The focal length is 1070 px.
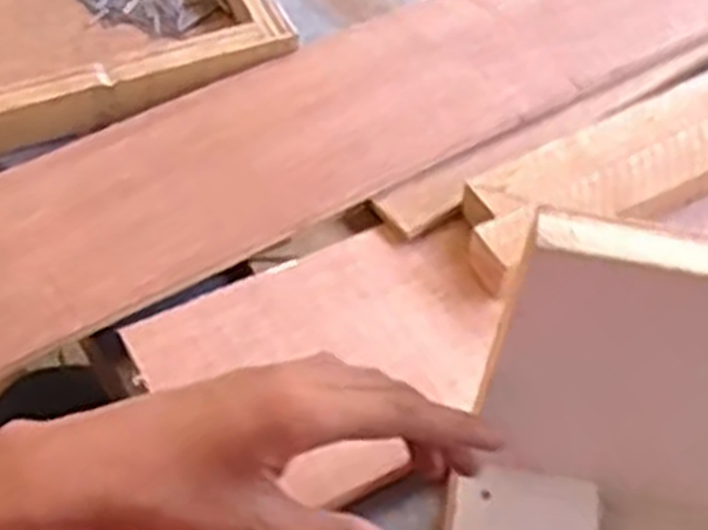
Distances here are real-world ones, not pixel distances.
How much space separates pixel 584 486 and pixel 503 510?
0.04m

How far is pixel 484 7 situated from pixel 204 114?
8.05 inches

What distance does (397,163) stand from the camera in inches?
24.50

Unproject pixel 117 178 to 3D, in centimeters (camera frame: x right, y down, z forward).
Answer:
(-13.5, -4.9, 61.2)

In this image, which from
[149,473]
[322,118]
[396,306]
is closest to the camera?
[149,473]

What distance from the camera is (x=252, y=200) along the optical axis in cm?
60.2

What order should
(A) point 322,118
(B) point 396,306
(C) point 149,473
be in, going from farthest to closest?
(A) point 322,118 > (B) point 396,306 > (C) point 149,473

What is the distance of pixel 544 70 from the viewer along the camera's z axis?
2.205 ft

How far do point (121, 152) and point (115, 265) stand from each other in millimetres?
89

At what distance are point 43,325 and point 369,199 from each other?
0.19 metres

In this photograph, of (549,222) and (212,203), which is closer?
(549,222)

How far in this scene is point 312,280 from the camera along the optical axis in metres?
0.58

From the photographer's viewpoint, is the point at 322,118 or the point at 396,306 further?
the point at 322,118

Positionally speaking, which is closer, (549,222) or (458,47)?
(549,222)

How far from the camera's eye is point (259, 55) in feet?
2.21

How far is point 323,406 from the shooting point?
0.39m

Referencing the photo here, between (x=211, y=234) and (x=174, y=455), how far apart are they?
216 millimetres

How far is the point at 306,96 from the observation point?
652 mm

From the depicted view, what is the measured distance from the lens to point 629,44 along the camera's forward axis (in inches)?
27.10

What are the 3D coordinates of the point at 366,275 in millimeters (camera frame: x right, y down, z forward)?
(7, 6, 582)

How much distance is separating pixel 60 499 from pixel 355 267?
0.24m

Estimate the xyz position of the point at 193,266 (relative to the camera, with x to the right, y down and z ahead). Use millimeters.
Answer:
(-86, 1, 574)

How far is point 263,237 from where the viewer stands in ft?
1.93
